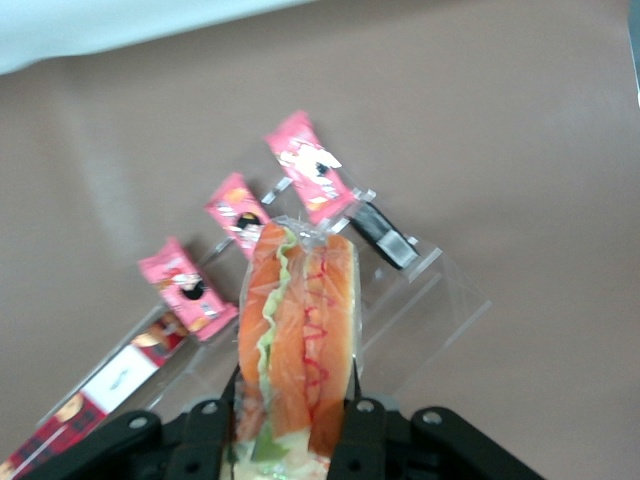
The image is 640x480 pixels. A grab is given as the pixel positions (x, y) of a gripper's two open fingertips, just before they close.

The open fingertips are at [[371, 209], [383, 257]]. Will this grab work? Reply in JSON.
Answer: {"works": false, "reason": "too_narrow"}

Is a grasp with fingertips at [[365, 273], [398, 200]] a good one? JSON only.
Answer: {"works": true}

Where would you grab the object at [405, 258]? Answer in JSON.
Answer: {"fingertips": [[359, 250], [396, 216]]}

